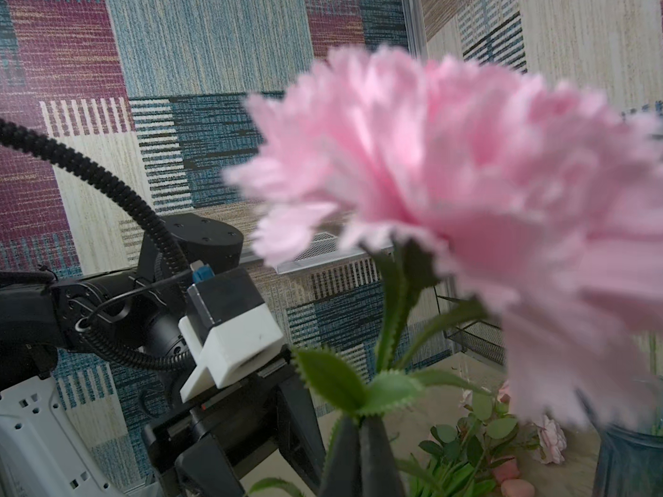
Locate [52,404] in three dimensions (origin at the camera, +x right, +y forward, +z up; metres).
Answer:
(-0.332, 0.415, -0.176)

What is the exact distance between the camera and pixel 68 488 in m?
0.398

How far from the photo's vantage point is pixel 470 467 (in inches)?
19.18

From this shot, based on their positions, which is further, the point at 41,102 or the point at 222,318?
the point at 41,102

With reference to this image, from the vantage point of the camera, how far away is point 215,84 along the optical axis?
0.715 metres

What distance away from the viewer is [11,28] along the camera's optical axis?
614 mm

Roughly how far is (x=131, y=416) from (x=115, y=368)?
0.339 ft

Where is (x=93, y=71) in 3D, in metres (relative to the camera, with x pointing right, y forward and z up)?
(-0.449, 0.653, 0.315)

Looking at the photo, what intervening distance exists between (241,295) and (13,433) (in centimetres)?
39.5

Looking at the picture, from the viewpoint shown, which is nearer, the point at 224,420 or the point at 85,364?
the point at 224,420

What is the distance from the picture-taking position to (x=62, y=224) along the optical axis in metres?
0.655

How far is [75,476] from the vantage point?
0.406m

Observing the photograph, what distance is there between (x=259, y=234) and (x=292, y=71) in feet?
2.604

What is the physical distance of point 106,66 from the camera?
0.658 m

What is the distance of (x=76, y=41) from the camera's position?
641 mm

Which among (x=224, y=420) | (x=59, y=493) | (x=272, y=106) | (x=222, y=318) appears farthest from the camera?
(x=59, y=493)

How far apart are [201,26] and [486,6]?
1.976ft

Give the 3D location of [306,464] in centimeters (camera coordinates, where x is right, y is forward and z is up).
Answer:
(-1.7, 23.2, -14.6)

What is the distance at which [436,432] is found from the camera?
56.1 centimetres

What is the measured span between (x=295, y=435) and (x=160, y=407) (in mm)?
615

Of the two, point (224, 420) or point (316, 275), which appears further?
point (316, 275)

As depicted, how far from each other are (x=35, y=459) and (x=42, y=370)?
0.090 m

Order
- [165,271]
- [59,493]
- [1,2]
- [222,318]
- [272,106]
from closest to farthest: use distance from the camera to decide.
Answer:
[272,106]
[222,318]
[165,271]
[59,493]
[1,2]
